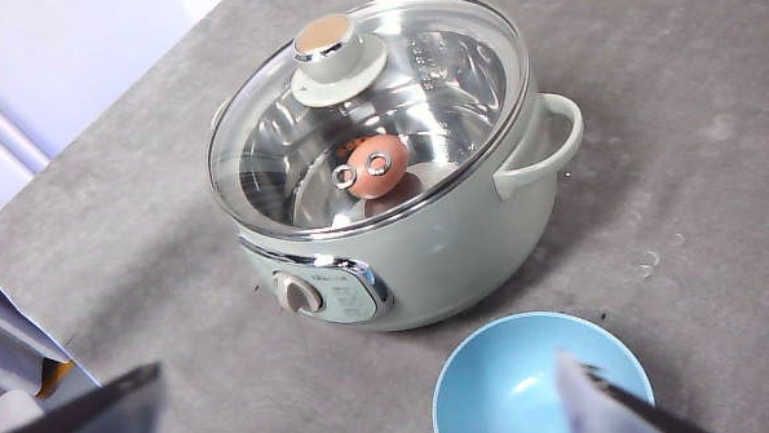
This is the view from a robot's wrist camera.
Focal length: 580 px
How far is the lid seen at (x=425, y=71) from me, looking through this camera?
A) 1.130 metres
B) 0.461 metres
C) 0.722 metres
B
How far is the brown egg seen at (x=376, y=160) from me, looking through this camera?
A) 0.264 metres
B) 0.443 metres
B
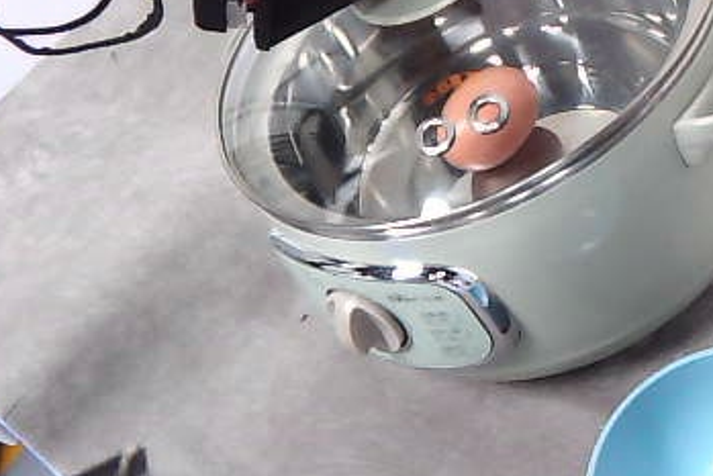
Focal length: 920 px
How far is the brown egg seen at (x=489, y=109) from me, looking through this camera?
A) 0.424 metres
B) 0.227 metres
A
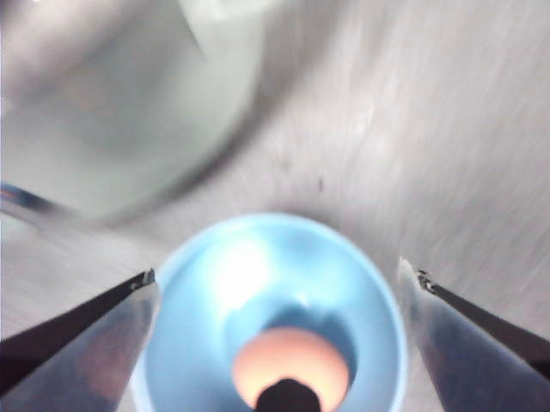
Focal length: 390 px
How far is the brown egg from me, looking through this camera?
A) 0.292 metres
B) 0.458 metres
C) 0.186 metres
C
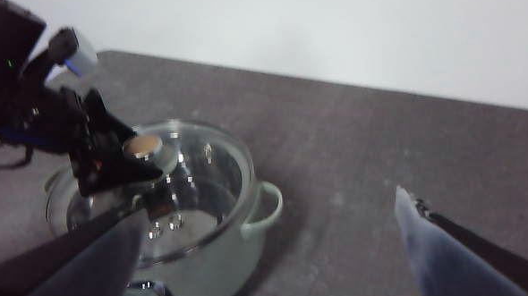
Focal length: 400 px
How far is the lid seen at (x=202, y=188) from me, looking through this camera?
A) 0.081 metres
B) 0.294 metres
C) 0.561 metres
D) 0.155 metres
C
